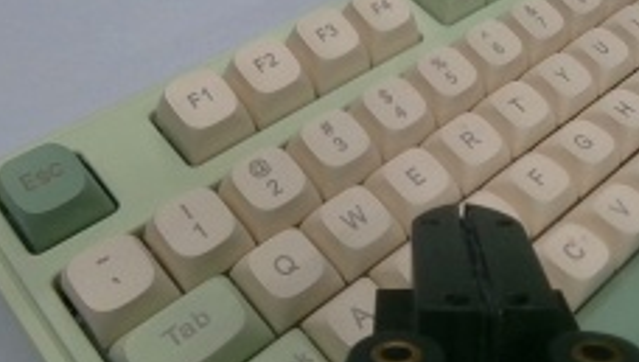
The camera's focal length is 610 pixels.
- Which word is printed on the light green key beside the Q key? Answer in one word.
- Tab
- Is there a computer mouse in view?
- No, there isn't.
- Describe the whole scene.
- A pale green keyboard with mostly cream keycaps fills most of the view, seen at an angle on a plain bluish-grey surface. Its Esc key is a darker green, and the Tab key is light green. The robot's black gripper reaches in from the bottom edge, over the lower rows of keys.
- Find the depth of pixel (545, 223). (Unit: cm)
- It's roughly 14.0 cm from the lens.
